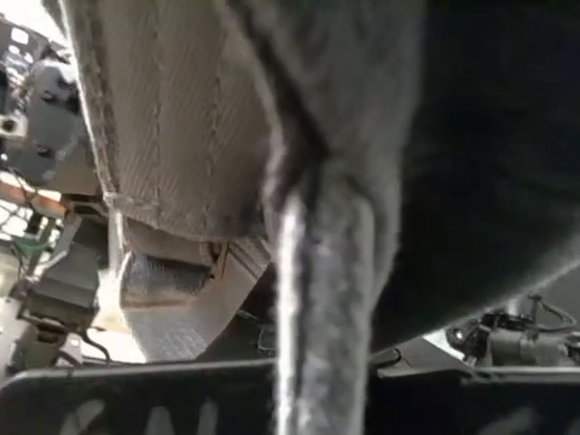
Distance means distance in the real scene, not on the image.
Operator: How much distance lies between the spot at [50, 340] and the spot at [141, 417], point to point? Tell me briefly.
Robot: approx 56.2 centimeters
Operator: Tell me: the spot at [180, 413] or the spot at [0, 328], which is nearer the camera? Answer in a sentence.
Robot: The spot at [180, 413] is closer.
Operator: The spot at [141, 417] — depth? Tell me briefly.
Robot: Roughly 3.5 centimeters from the viewpoint.
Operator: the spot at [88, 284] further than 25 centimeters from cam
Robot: yes
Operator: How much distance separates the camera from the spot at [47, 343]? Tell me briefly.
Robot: 49.2 centimeters from the camera.
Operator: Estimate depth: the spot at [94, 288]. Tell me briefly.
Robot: About 48.2 centimeters from the camera.
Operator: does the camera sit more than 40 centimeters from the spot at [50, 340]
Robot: yes
